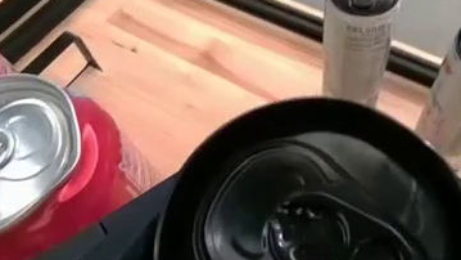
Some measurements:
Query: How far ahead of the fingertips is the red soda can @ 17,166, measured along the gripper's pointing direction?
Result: 10 mm
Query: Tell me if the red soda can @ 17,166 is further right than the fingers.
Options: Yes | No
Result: No
